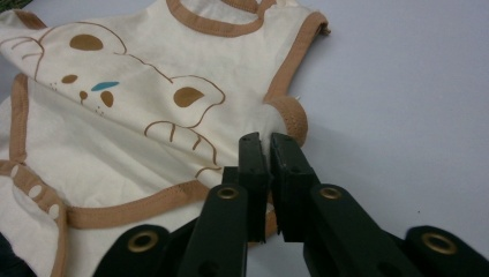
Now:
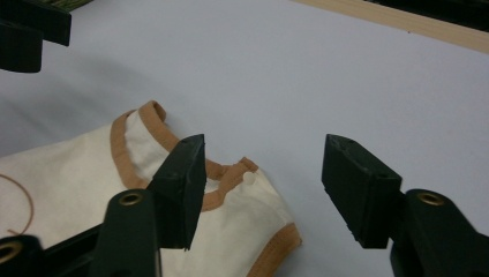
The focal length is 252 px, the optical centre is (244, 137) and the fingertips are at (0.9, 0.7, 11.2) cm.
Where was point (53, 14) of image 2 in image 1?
out of view
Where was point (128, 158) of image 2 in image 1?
[183, 7]
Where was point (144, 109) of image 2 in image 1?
out of view
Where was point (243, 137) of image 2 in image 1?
out of view
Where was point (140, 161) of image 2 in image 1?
[193, 8]
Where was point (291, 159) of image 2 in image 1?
out of view
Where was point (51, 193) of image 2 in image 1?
[134, 40]
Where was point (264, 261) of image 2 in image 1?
[301, 39]
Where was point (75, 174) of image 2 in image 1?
[147, 29]
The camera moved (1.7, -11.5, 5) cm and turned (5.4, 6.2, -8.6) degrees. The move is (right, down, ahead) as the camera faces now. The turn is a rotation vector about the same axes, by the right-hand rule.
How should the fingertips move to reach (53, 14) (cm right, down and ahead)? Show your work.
Match in image 1: out of view, so can't triangulate
Depth by eye ≈ 16.2 cm
Right of the camera ≈ -12.4 cm
Down from the camera ≈ -8.0 cm
Offset = (right, down, depth) − fingertips = (-12.4, -8.0, 16.2) − (0.9, 0.7, 11.2) = (-13.3, -8.7, 5.0) cm
Would the fingertips close on that exact spot? no
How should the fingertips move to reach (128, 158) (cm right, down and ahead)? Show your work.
Match in image 1: (183, 7)
Lens distortion: small
Corrected for the turn = (183, 7) rotated by (-5.4, -6.2, 8.6) degrees = (175, 23)
Disparity in y = 23 − 158 = -135 px
Pixels from centre = 23 − 137 = -114 px
Depth = (focal length × move down − pixels from centre × move ahead) ÷ disparity = (252 × (-11.5) − (-114) × 5) ÷ (-135) = (-2898 − (-570)) ÷ (-135) = -2328 ÷ (-135) = 17.2 cm
Right of the camera = (x − centre x) × depth ÷ focal length = (128 − 244) × 17.2 ÷ 252 = -7.9 cm
Down from the camera = (y − centre y) × depth ÷ focal length = (158 − 137) × 17.2 ÷ 252 = 1.4 cm
Offset = (right, down, depth) − fingertips = (-7.9, 1.4, 17.2) − (0.9, 0.7, 11.2) = (-8.8, 0.7, 6.0) cm
Would the fingertips close on that exact spot? no
